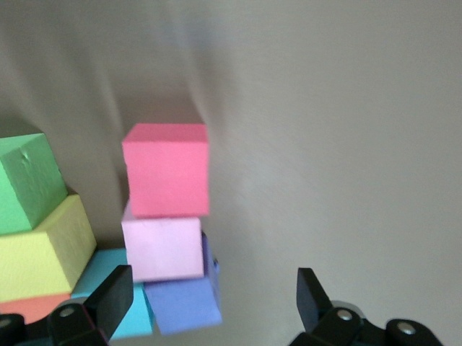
> Would the red-pink block seen at column 166, row 155 make it through a 10 cm-wide passage? True or false?
true
> Say the depth of the pale pink block seen at column 164, row 246.
~22.0 cm
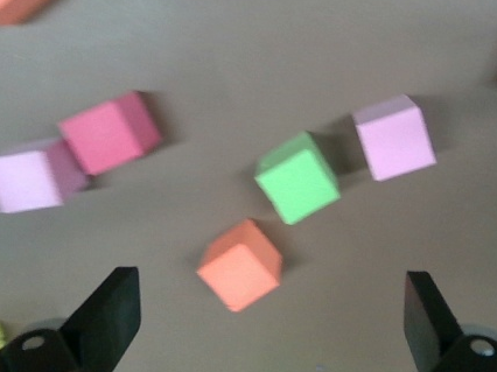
> Would the pink block seen at column 112, row 134 make it through a 6 cm-wide passage? True or false?
false
> Say the depth of the green block seen at column 295, row 176.
~44.6 cm
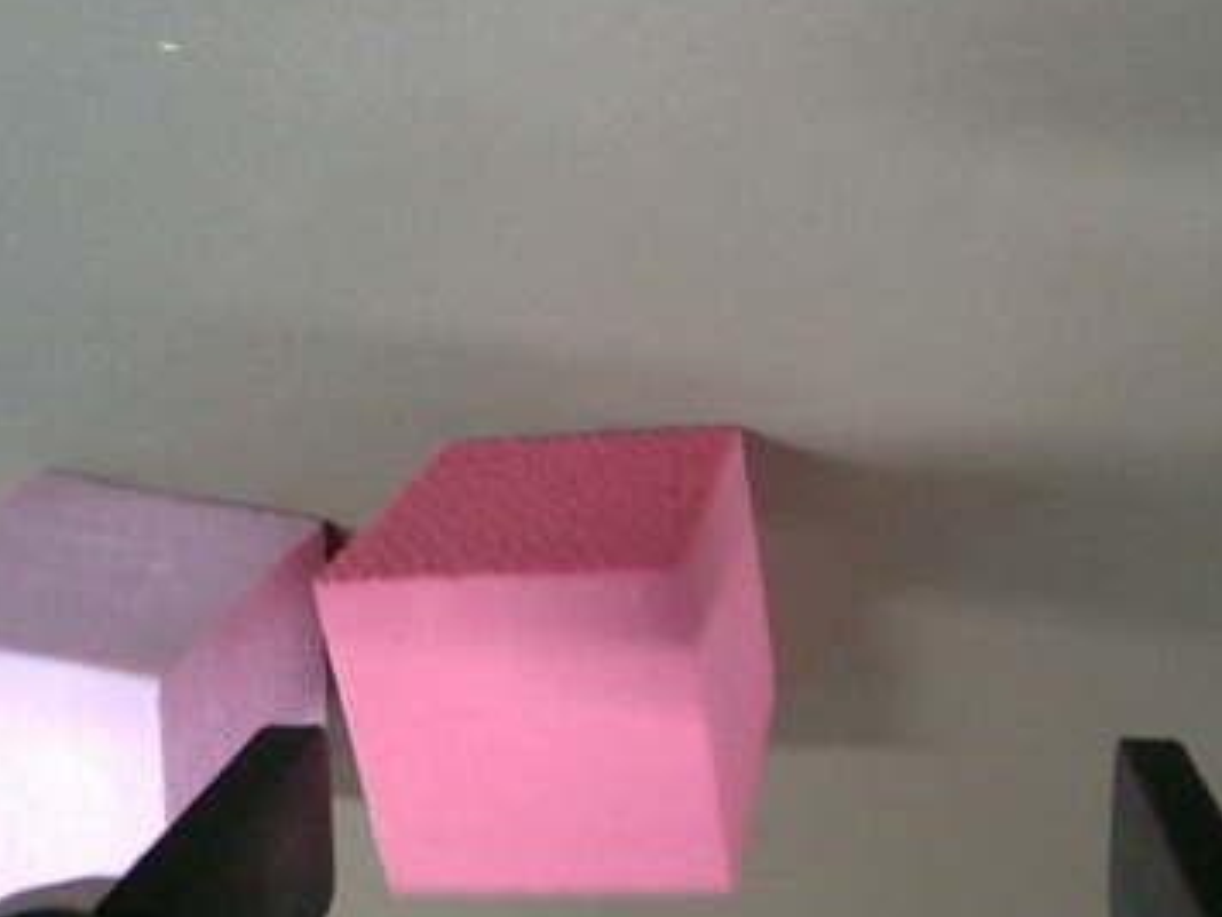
> Would the pink cube seen at column 547, row 616 make it through a 4 cm-wide passage? True or false?
false
> Say the depth of the pink cube seen at column 547, row 616.
~20.6 cm
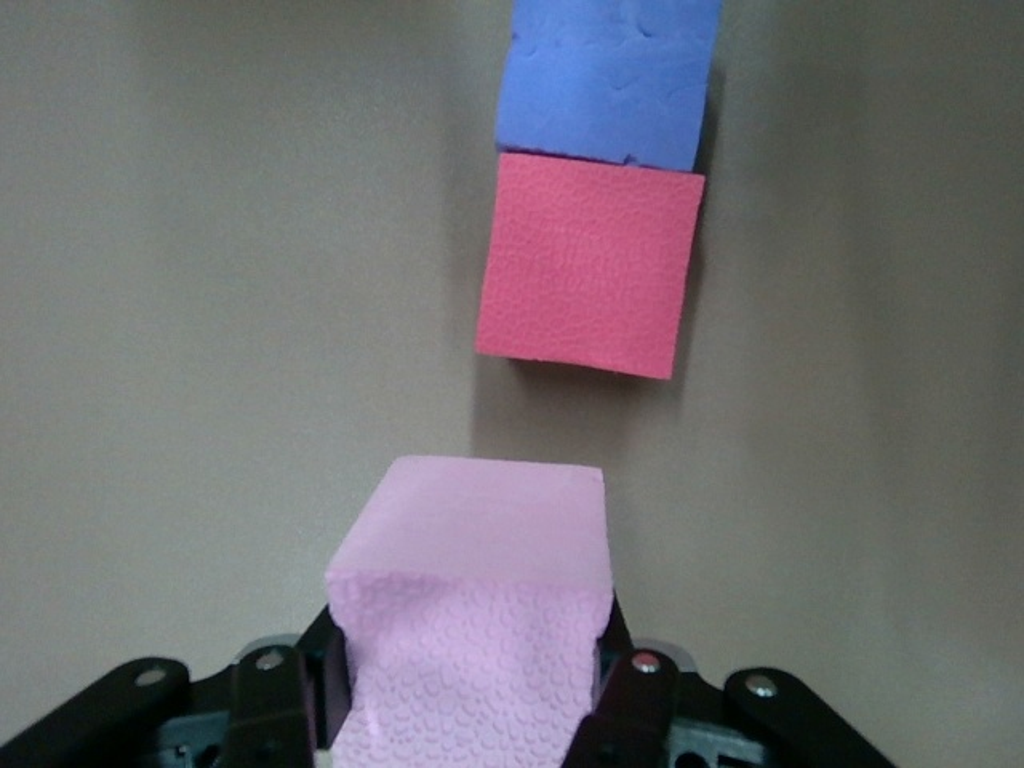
> Say the depth of the blue block seen at column 605, row 79.
~17.8 cm
